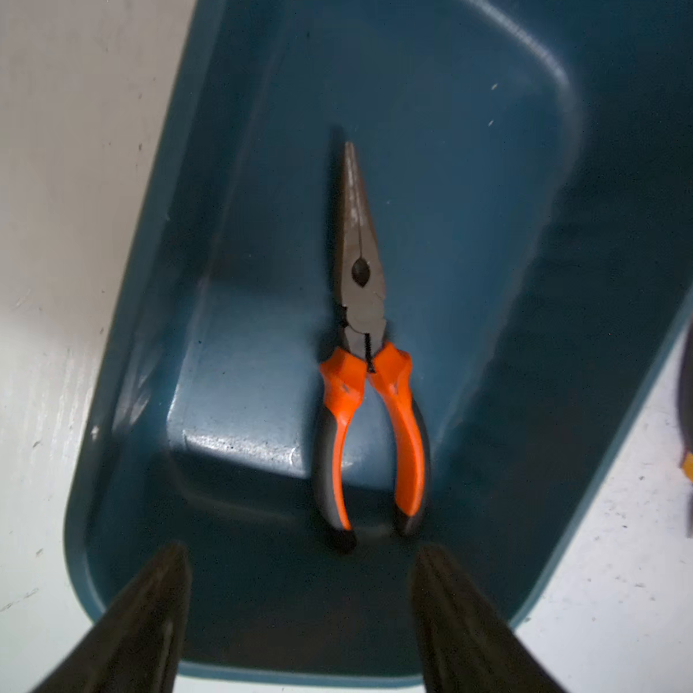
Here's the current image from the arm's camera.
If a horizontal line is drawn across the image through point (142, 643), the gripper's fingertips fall above it.
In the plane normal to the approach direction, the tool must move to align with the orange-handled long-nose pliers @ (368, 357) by 1.1 inches right and 0.4 inches up.
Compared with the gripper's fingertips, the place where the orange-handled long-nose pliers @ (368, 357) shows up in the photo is higher.
